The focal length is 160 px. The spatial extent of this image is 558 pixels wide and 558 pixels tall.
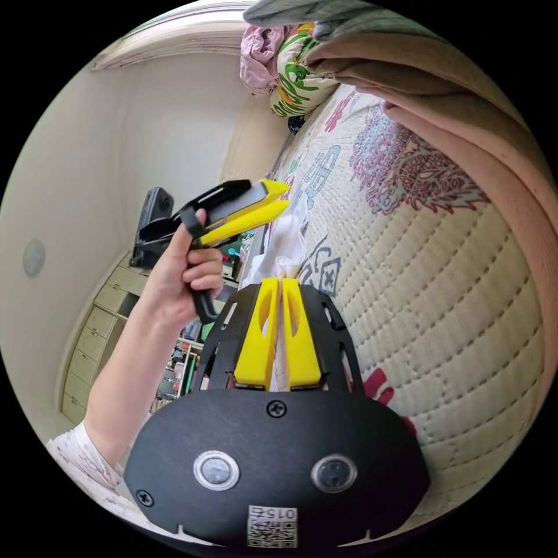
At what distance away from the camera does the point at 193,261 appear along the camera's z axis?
14.9cm

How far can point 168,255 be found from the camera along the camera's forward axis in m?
0.137
